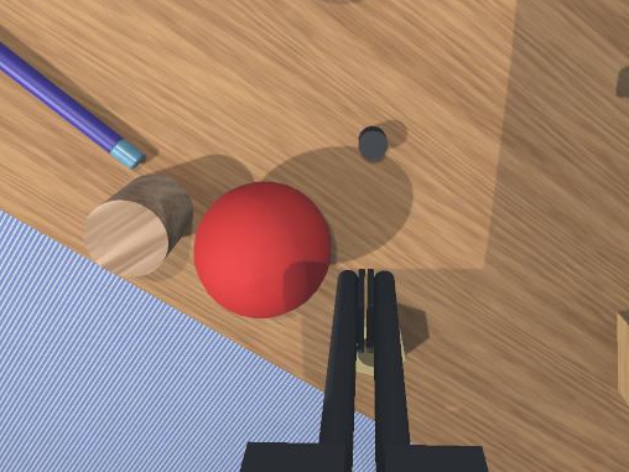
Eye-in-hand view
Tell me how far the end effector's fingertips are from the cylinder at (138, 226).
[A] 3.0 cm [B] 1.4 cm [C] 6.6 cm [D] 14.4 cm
[D]
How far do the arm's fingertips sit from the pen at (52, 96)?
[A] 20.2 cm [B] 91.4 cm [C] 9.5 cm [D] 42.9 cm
[A]
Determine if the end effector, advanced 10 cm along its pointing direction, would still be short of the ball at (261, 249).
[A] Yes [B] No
[B]
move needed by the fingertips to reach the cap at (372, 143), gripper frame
Right by 0.3 cm; up by 1.3 cm; forward by 12.5 cm
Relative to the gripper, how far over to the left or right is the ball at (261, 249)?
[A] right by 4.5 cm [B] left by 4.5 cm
[B]
